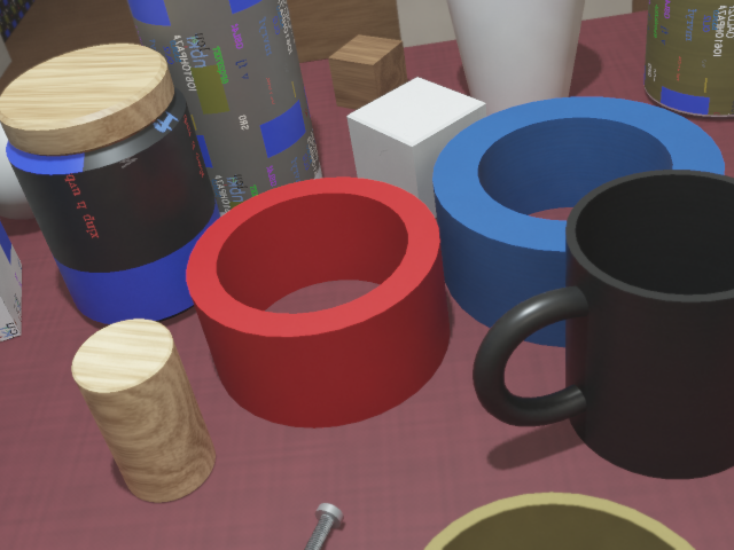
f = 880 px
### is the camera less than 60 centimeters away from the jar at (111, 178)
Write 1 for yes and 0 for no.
1

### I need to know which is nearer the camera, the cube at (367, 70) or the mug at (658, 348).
The mug

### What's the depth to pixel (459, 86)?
52.8 centimeters

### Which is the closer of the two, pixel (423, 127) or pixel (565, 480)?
Pixel (565, 480)

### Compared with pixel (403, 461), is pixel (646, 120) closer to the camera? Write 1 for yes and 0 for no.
0

